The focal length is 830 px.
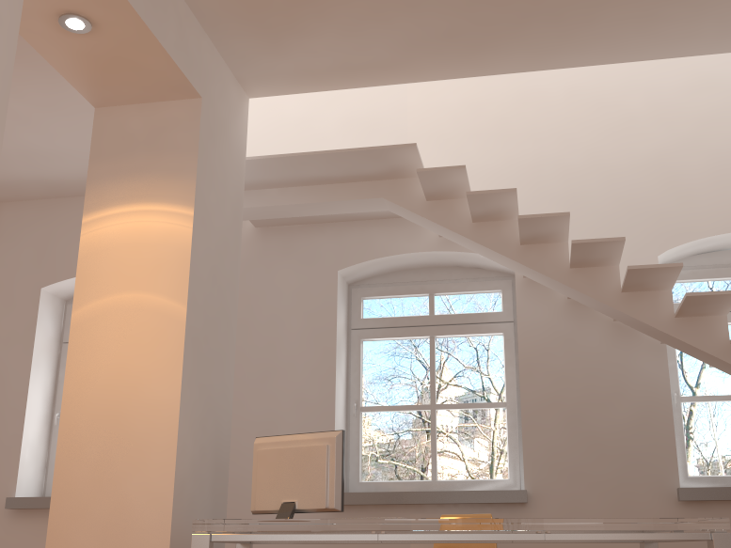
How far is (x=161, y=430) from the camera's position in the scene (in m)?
4.06

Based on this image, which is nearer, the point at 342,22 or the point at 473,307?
the point at 342,22

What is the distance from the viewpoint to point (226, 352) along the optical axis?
4724mm

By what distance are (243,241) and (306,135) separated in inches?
38.5

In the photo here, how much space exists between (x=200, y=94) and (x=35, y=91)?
55.5 inches

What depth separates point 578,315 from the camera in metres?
5.74

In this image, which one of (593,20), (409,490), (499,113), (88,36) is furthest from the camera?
(499,113)

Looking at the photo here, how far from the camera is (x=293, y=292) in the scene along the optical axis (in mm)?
6241

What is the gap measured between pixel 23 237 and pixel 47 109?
5.52 feet

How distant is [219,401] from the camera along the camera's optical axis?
458cm

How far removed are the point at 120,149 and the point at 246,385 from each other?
2.14 meters

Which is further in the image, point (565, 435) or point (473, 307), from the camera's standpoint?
point (473, 307)

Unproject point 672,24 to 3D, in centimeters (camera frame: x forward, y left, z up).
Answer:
(458, -169, 137)

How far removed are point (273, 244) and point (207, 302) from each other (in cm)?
194

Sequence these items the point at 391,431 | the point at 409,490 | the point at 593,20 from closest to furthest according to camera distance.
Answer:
the point at 593,20 → the point at 409,490 → the point at 391,431

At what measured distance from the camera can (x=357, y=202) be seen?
18.6 ft

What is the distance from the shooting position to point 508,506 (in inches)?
214

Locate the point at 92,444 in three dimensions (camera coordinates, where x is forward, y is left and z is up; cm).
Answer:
(411, 133, -83)

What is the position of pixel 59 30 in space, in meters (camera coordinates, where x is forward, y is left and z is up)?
(4.06, 1.45, 1.15)

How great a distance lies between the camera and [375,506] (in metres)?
5.62

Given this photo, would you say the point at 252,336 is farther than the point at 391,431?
No

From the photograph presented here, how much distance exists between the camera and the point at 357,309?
644cm

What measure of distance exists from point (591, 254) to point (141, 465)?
110 inches
